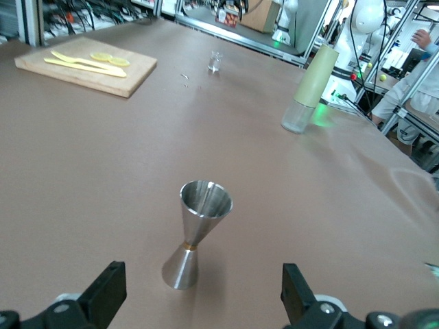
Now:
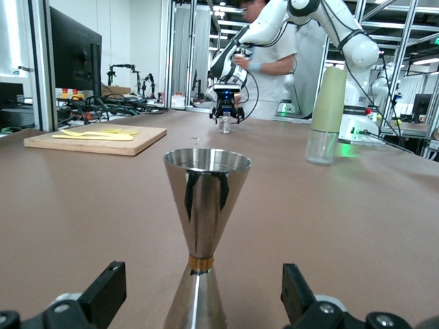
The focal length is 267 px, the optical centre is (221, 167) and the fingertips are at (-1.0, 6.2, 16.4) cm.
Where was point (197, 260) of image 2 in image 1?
[189, 245]
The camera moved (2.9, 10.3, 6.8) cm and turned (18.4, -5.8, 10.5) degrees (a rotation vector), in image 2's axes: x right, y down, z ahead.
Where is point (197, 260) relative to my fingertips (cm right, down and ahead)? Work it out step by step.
In image 1: (189, 245)
Lens distortion: small
Corrected for the turn = (189, 245) rotated by (-18.4, 5.8, -10.5) degrees = (239, 354)
Disparity in y = 354 - 260 = 94 px
Pixels from centre = 354 - 167 = 187 px
Depth = (focal length * move down - pixels from centre * move ahead) / disparity = (267 * 10.3 - 187 * 6.8) / 94 = (2750.1 - 1271.6) / 94 = 1478.5 / 94 = 15.7 cm
Right of the camera = (x - centre x) * depth / focal length = (197 - 221) * 15.7 / 267 = -1.4 cm
Down from the camera = (y - centre y) * depth / focal length = (260 - 167) * 15.7 / 267 = 5.5 cm
From the fingertips = (right, down, depth) - fingertips = (-1.4, 5.5, 15.7) - (-1.0, 6.2, 16.4) = (-0.4, -0.7, -0.7) cm
Between the fingers? yes
